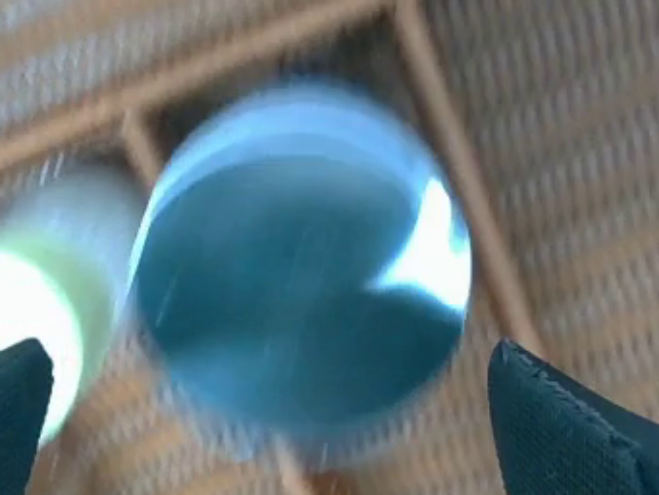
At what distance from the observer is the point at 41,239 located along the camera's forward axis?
0.624ft

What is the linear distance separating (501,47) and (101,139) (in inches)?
5.37

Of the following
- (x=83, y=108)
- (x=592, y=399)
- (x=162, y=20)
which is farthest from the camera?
(x=162, y=20)

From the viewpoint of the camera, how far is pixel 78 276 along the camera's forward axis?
0.598 ft

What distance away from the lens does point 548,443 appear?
11.1 cm

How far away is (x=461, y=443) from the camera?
29.8 centimetres

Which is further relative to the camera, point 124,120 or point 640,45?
point 640,45

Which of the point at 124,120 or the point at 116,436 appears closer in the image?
the point at 124,120

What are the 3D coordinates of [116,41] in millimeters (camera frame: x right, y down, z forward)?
(-73, -71, 257)

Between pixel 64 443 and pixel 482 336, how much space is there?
0.166 meters

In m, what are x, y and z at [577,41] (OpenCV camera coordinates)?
(0.083, -0.070, 0.260)

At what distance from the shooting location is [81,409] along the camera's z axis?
0.290m

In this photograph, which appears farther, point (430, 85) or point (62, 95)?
point (62, 95)

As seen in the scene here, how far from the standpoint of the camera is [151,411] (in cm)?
29.2

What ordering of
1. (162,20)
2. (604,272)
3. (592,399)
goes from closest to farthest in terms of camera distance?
1. (592,399)
2. (162,20)
3. (604,272)

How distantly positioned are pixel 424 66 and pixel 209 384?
0.375ft

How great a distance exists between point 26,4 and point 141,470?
180 millimetres

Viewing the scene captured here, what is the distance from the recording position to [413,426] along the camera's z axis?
11.65 inches

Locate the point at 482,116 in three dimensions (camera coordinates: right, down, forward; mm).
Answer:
(53, -45, 266)

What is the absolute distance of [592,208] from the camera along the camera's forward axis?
0.899 feet

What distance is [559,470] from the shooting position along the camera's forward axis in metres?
0.107

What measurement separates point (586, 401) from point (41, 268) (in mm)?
123
